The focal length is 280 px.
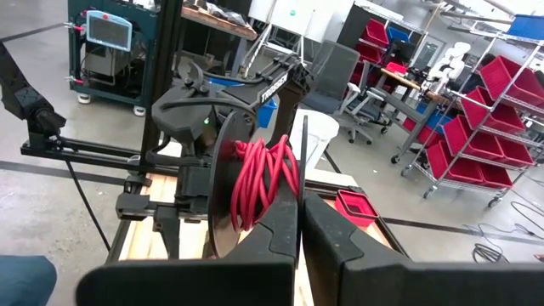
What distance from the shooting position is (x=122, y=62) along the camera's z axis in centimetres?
245.4

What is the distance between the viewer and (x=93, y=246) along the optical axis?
4.298 feet

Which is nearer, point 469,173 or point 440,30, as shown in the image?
point 469,173

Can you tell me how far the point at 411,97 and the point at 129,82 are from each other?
351.5 cm

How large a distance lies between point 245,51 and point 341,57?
3.549 ft

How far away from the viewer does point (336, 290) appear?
62mm

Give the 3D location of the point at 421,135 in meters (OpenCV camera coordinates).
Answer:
(1.854, -0.235, 3.426)

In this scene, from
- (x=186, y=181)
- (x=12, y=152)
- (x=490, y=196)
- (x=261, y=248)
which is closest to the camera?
(x=261, y=248)

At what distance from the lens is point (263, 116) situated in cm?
228.4

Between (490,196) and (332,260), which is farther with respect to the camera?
(490,196)

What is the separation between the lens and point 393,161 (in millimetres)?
3632

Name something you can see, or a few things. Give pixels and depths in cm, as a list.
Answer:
- black disc (227,191): 12.4 cm

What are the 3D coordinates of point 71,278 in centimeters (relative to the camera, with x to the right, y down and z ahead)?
(-85.8, 52.8, 115.6)

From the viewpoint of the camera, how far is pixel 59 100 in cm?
227.1

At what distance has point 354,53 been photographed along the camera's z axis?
3.026 metres

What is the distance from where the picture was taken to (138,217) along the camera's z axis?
35.3 centimetres

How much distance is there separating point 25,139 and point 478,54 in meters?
4.366

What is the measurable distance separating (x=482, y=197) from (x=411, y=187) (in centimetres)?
124.8
